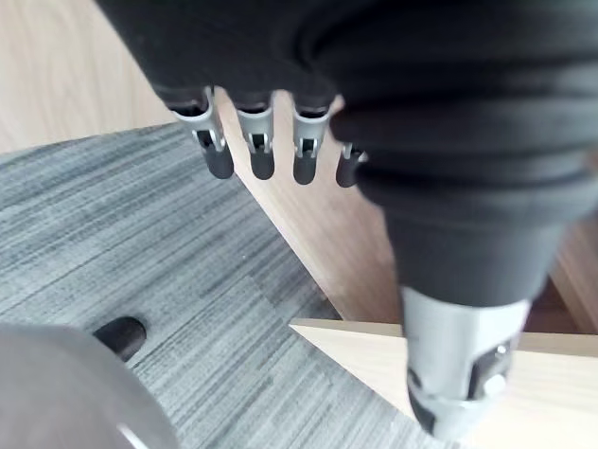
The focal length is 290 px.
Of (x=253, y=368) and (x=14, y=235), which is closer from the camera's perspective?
(x=14, y=235)

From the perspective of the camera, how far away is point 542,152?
0.043 meters

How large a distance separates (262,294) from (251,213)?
0.170 m

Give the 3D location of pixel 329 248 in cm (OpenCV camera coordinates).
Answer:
(6.8, 5.3, 62.4)

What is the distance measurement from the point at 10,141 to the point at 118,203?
155 millimetres

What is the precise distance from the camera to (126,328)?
1.457 feet

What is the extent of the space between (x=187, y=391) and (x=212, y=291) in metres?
0.168

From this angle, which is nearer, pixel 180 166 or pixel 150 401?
pixel 150 401

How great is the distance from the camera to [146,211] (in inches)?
20.25

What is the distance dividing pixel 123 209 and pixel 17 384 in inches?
17.83

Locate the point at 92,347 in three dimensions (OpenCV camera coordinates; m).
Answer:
(-0.125, 0.074, 0.174)

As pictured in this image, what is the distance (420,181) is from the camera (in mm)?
50

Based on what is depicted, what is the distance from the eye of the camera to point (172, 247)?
0.521 m

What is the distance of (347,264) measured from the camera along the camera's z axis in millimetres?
638

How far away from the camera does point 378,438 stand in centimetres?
62.4

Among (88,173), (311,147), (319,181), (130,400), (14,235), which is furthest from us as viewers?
(319,181)

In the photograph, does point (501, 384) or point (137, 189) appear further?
point (137, 189)

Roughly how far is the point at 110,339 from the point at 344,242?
18.20 inches

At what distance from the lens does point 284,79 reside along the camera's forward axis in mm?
66

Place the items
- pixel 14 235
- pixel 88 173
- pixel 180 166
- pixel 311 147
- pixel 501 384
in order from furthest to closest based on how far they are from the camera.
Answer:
pixel 180 166
pixel 88 173
pixel 14 235
pixel 311 147
pixel 501 384

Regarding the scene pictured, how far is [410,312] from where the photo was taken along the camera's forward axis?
2.37 inches

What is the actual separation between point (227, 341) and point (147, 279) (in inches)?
7.05

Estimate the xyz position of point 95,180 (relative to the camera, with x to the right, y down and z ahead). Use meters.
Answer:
(-0.341, -0.073, 0.490)
